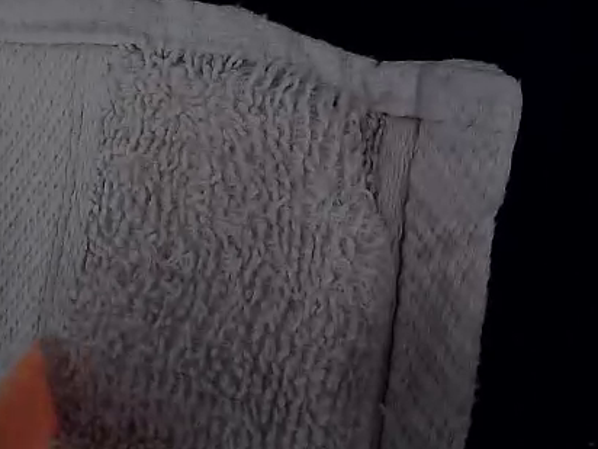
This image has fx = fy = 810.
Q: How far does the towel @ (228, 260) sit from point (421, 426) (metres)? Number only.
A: 0.044
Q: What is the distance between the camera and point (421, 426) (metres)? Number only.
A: 0.134
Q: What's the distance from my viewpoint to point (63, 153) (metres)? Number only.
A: 0.141
